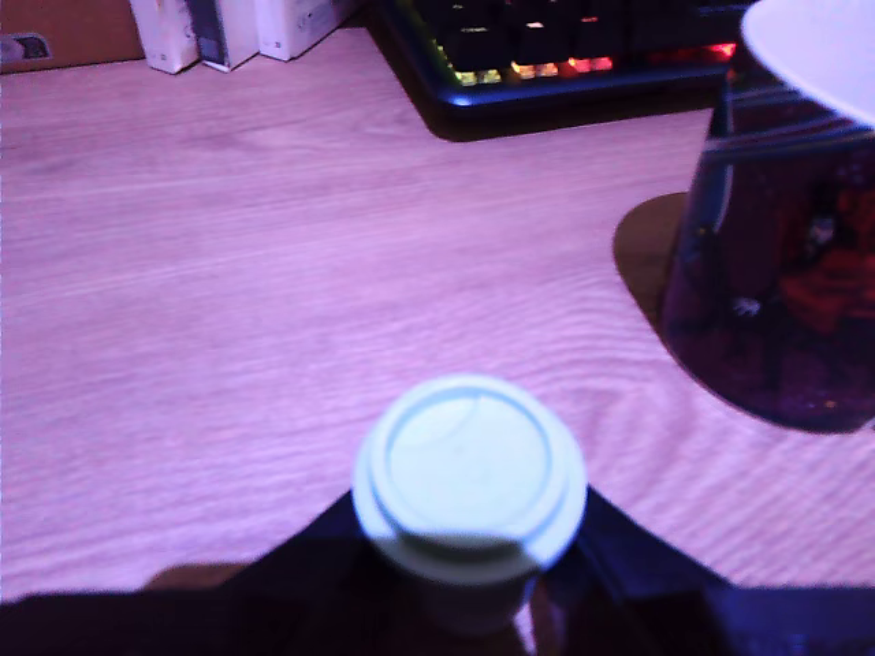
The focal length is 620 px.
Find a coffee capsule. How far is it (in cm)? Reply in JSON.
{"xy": [469, 472], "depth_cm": 9.2}
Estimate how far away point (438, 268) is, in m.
0.191
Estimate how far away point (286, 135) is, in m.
0.238
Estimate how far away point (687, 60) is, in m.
0.251
